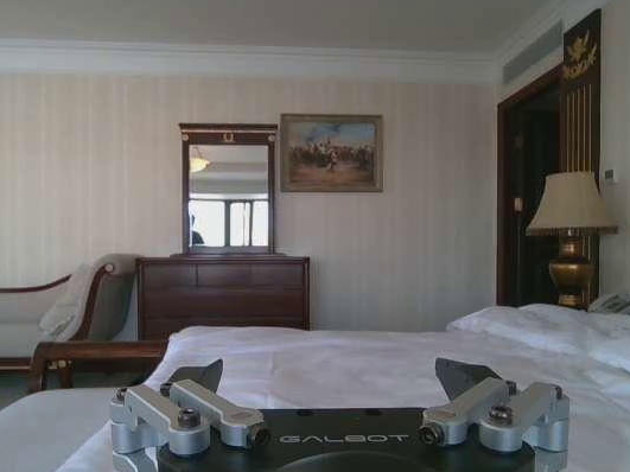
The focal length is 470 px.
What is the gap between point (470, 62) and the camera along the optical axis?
3.89 meters

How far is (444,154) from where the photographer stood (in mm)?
3842

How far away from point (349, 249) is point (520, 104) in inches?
65.95

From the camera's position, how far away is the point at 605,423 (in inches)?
30.47

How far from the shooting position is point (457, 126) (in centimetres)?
386.3

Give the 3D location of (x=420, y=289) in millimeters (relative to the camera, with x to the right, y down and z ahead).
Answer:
(850, 439, 3777)

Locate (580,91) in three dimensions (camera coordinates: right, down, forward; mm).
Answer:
(1564, -846, 2820)

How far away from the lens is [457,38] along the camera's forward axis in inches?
141.12

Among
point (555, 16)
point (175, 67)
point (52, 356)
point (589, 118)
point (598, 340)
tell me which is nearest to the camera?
point (598, 340)

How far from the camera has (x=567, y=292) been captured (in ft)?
8.30

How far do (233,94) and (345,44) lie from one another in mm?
947

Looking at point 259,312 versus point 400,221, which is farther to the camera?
point 400,221

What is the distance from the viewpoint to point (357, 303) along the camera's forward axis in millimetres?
3720

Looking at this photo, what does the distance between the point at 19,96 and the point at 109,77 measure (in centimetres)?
68.1

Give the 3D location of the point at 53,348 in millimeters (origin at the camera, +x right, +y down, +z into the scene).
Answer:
(-923, 397, 1606)

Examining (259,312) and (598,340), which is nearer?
(598,340)

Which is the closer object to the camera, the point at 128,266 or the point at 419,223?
the point at 128,266

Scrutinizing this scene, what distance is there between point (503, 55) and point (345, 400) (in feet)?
11.93

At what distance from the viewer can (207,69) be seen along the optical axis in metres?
3.67

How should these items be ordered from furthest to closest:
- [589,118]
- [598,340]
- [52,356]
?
[589,118] > [52,356] > [598,340]

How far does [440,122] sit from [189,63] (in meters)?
2.04

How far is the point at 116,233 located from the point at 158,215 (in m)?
0.34

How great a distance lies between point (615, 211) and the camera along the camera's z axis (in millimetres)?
2539
